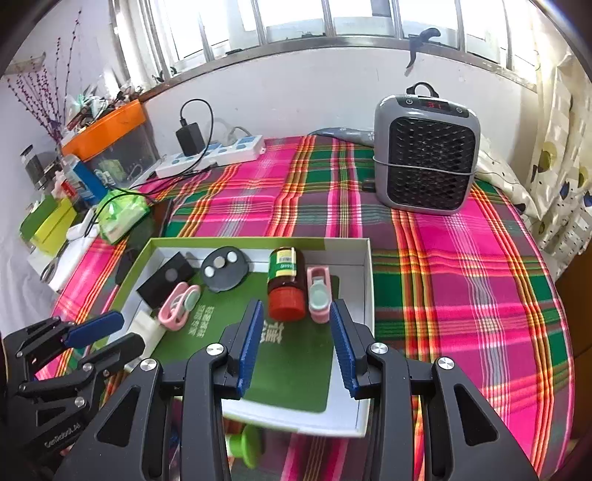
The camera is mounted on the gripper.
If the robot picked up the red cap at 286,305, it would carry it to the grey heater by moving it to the right in the frame.
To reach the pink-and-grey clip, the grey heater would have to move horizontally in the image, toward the left.
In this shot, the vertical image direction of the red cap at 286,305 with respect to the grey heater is down.
